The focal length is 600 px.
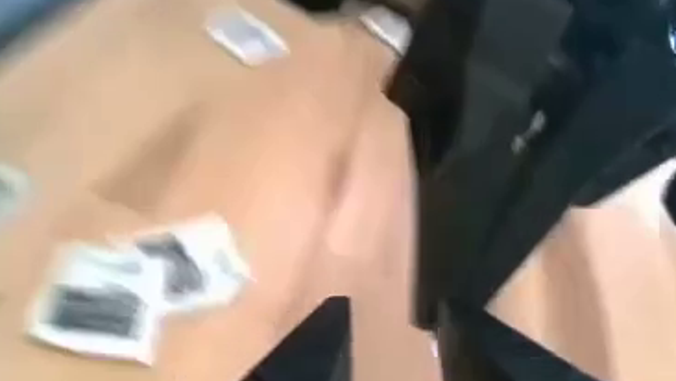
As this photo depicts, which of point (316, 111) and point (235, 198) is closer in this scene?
point (235, 198)

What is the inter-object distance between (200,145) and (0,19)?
0.16 meters

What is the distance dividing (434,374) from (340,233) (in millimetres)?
97

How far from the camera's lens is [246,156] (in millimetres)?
372

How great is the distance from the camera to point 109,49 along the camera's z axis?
41.2 centimetres

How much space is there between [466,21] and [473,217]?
0.155 feet

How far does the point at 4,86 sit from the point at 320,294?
222mm

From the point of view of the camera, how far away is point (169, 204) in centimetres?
32.5

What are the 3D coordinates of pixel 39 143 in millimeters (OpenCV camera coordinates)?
(-162, -25, 329)

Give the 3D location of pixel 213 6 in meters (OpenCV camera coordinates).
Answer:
(-0.102, -0.149, 0.497)

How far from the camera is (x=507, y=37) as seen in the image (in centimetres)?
13.7

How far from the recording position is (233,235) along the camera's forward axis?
32.1 centimetres

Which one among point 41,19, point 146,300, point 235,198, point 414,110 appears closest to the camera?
point 414,110

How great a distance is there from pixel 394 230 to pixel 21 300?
0.665 feet

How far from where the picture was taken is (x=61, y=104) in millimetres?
357

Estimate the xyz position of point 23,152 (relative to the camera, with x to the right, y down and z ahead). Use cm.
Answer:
(-16.7, -2.0, 31.9)

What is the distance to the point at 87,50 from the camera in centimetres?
40.2

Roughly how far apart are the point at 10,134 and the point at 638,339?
38.0 cm

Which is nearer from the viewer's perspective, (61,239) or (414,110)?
(414,110)

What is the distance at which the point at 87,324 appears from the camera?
0.843 feet

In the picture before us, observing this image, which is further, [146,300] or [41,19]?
[41,19]

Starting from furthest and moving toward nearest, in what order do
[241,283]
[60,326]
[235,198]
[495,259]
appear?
[235,198] → [241,283] → [60,326] → [495,259]

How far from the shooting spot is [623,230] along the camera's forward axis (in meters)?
0.44
